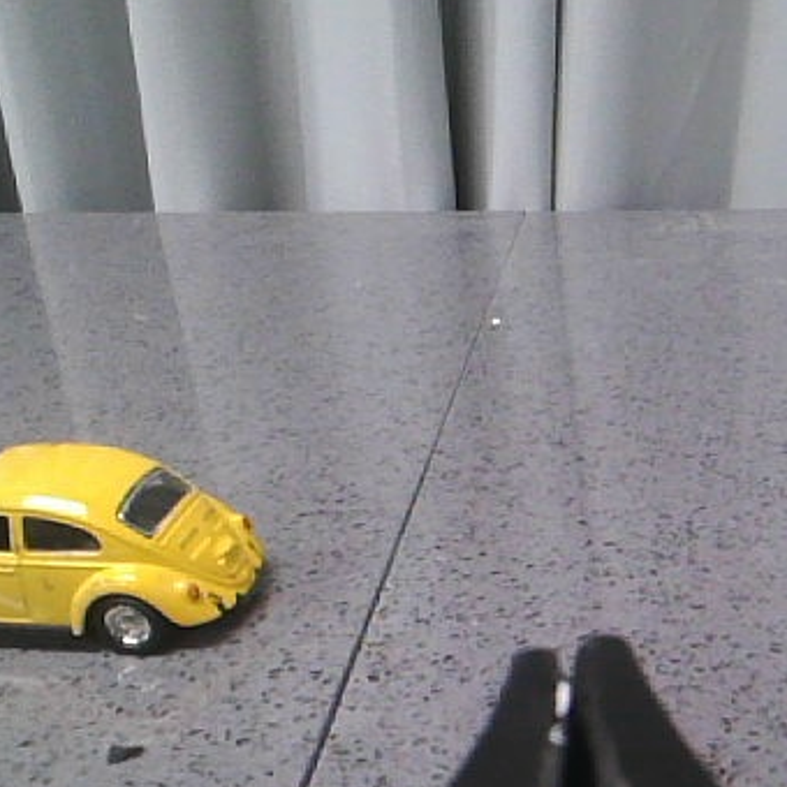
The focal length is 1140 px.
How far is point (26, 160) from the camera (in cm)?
70.8
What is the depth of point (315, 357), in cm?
46.9
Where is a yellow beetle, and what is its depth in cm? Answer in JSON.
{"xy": [89, 538], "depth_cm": 27.6}
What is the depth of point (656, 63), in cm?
65.9
